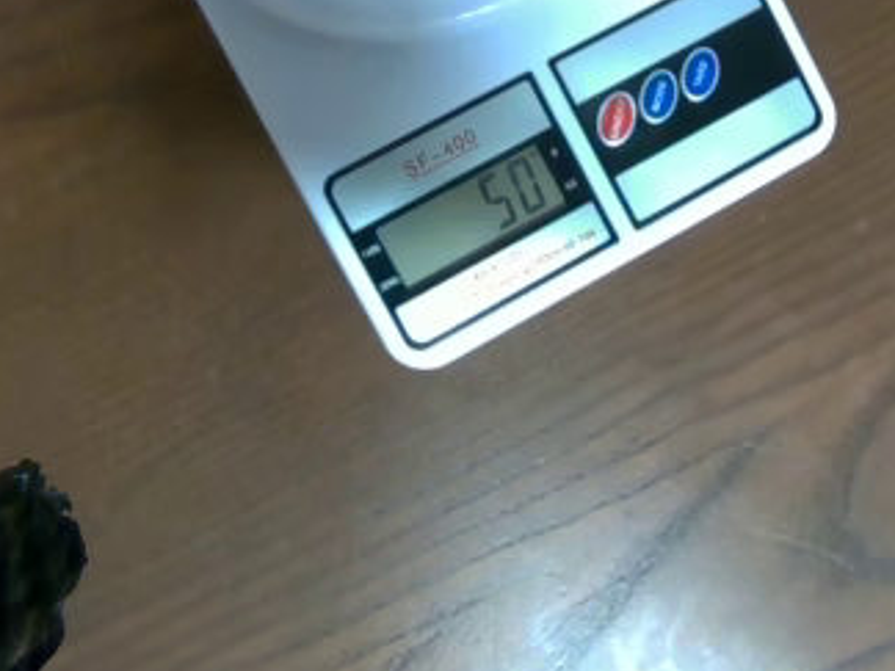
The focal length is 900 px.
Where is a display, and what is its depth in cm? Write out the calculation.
Position in the image: (509, 197)
Opposite edges: (391, 255), (552, 175)
Size in pixels = sqrt((552 - 391)^2 + (255 - 175)^2) = 180 px
Real size ≈ 5.1 cm
Depth = focal length * real size / size in pixels = 900 * 5.1 / 180 = 25.5 cm
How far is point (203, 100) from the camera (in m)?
0.271
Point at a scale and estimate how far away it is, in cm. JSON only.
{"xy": [528, 73], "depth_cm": 25.8}
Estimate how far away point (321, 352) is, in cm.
26.5
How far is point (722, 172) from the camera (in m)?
0.266
